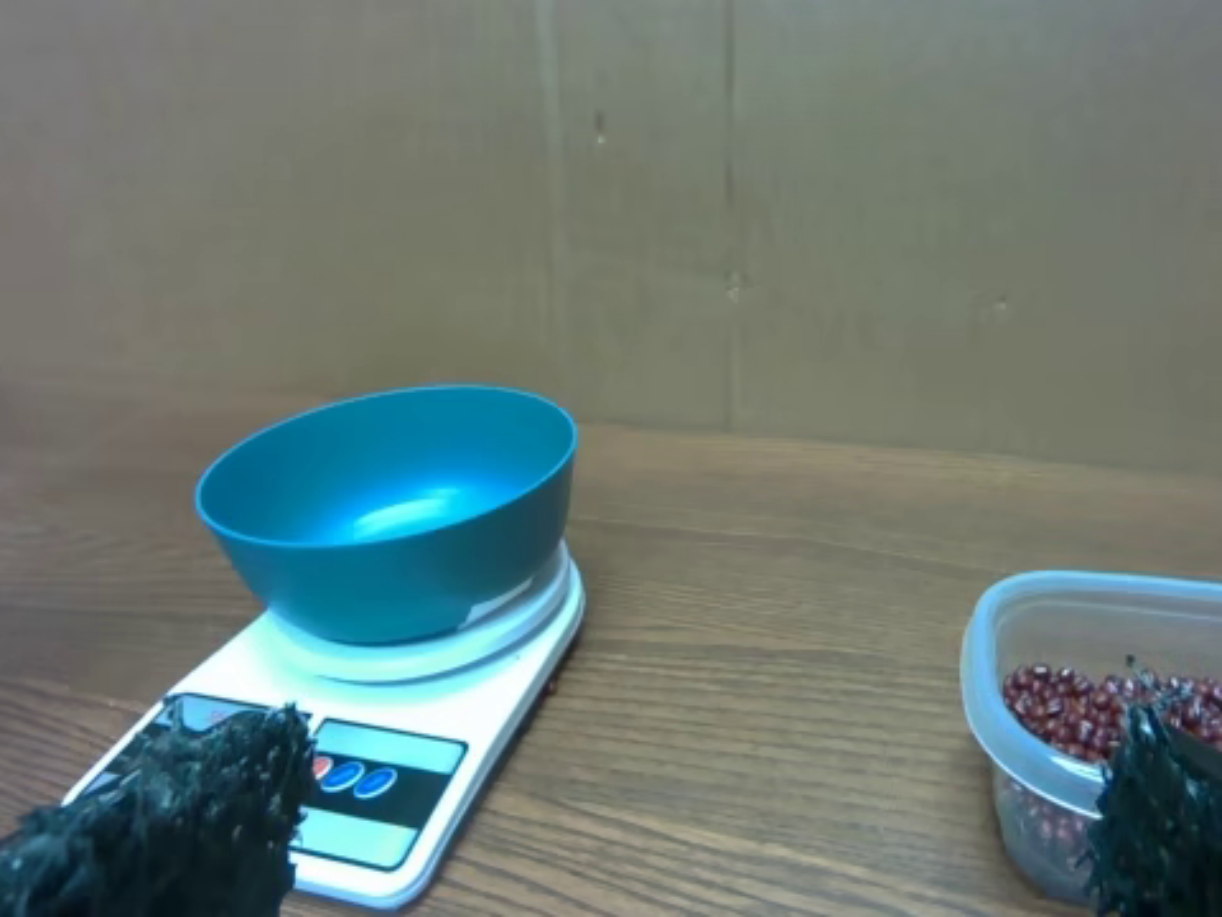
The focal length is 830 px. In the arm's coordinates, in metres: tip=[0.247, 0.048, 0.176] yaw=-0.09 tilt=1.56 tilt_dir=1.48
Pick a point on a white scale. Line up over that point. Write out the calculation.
White scale: at (418, 709)
Spot straight below the gripper: below the image
Offset right in the image ~ -0.125 m
Offset up in the image ~ 0.193 m
Image right, in the arm's axes = (cos(yaw), sin(yaw)) = (cos(-0.09), sin(-0.09)) = (0.996, -0.090)
Image up, in the arm's axes = (-sin(yaw), cos(yaw)) = (0.090, 0.996)
Move = offset right * image right + offset up * image up = -0.125 * (0.996, -0.090) + 0.193 * (0.090, 0.996) = (-0.107, 0.203) m
New position = tip + move = (0.247, 0.048) + (-0.107, 0.203) = (0.140, 0.251) m
Distance to move = sqrt((-0.107)**2 + 0.203**2) = 0.229 m
Already lined up (within 0.02 m)? 0.229 >= 0.02, so no
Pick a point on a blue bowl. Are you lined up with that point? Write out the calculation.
Blue bowl: at (383, 508)
Spot straight below the gripper: below the image
Offset right in the image ~ -0.184 m
Offset up in the image ~ 0.324 m
Image right, in the arm's axes = (cos(yaw), sin(yaw)) = (cos(-0.09), sin(-0.09)) = (0.996, -0.090)
Image up, in the arm's axes = (-sin(yaw), cos(yaw)) = (0.090, 0.996)
Move = offset right * image right + offset up * image up = -0.184 * (0.996, -0.090) + 0.324 * (0.090, 0.996) = (-0.154, 0.339) m
New position = tip + move = (0.247, 0.048) + (-0.154, 0.339) = (0.093, 0.387) m
Distance to move = sqrt((-0.154)**2 + 0.339**2) = 0.372 m
Lined up (within 0.02 m)? 0.372 >= 0.02, so no
